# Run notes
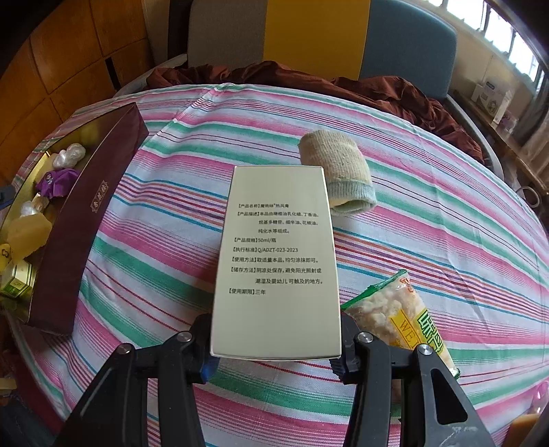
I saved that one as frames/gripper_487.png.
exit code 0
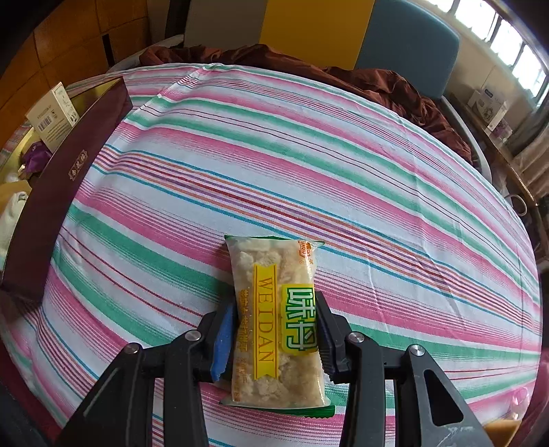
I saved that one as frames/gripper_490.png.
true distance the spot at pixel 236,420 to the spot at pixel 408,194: 25 cm.
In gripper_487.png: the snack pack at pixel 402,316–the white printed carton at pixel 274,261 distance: 9 cm.
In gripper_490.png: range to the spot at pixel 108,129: 17 cm.
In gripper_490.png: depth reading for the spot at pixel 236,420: 9 cm.
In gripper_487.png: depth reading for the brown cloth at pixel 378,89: 33 cm.
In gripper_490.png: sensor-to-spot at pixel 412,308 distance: 13 cm.
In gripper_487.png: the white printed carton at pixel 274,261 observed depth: 9 cm.
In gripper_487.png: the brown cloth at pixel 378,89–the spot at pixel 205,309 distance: 51 cm.
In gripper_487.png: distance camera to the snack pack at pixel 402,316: 11 cm.
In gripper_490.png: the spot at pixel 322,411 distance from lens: 8 cm.
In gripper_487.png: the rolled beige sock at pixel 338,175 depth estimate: 14 cm.
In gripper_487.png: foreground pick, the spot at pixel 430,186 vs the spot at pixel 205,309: The spot at pixel 205,309.
